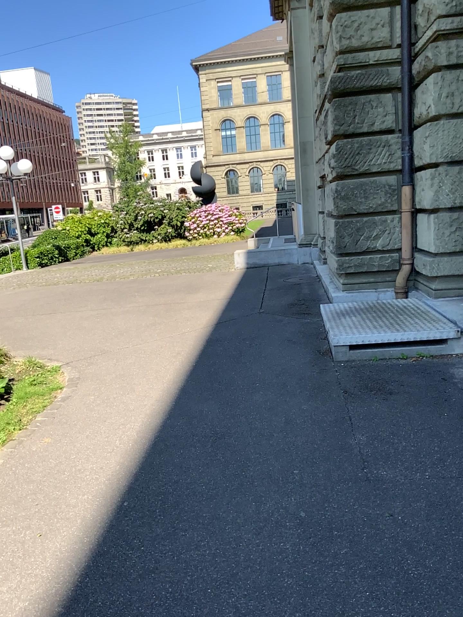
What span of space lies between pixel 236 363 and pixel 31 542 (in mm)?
2592

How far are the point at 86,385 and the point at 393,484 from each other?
2895mm

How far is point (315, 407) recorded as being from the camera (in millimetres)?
3705

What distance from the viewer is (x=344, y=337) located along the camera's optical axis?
478 centimetres

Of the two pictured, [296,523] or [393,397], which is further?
[393,397]

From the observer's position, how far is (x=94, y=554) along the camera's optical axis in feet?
7.72

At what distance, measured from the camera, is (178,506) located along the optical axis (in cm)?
265

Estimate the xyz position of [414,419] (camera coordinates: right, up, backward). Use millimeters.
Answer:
(1210, -773, -3361)

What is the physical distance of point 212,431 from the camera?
137 inches

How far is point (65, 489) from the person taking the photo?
2.93m

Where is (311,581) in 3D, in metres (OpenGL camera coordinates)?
(0.32, -1.13, -2.06)

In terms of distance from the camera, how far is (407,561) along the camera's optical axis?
2.11 metres

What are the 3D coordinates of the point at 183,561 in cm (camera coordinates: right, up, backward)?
(-21, -114, -224)

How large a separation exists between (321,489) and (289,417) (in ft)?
3.05

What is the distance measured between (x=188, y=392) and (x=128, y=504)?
5.11 ft

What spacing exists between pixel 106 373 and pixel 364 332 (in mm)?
2483

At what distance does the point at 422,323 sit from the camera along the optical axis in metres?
4.89

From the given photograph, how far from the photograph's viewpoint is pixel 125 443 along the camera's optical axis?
3414 millimetres

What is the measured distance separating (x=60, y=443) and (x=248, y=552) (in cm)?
176
